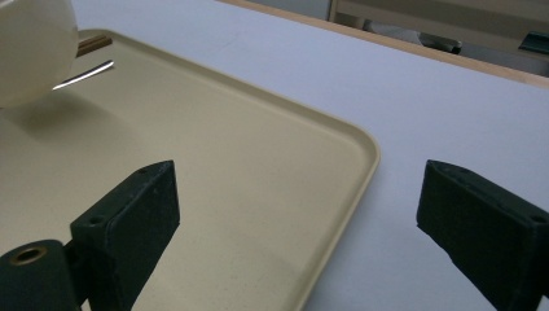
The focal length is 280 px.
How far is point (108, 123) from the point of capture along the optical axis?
23.3 centimetres

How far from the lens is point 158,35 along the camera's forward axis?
37.1cm

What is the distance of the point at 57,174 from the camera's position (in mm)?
193

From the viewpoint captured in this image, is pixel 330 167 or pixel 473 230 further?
pixel 330 167

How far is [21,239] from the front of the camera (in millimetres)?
158

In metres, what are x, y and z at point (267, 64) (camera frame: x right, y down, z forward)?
(-0.008, -0.105, 0.326)

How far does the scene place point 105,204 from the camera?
0.222 ft

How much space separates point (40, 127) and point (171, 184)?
8.27 inches

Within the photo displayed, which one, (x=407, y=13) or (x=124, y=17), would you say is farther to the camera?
(x=407, y=13)

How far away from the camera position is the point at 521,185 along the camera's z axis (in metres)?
0.20

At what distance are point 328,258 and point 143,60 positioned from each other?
29.0cm

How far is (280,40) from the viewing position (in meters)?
0.38

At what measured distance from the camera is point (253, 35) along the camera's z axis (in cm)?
38.4

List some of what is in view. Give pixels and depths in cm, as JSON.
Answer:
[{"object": "bowl", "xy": [33, 52], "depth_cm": 17.2}, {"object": "tray", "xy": [227, 161], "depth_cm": 20.8}]

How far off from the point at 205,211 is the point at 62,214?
86 millimetres

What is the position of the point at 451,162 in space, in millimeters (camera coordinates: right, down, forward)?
(139, 6, 220)

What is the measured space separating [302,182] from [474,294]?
0.11 metres

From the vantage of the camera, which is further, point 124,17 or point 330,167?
point 124,17
